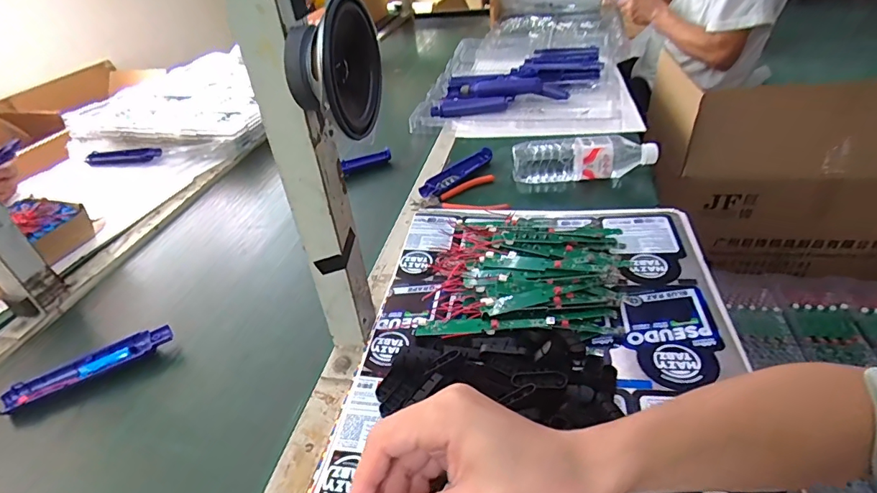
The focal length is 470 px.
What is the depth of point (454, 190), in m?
0.74
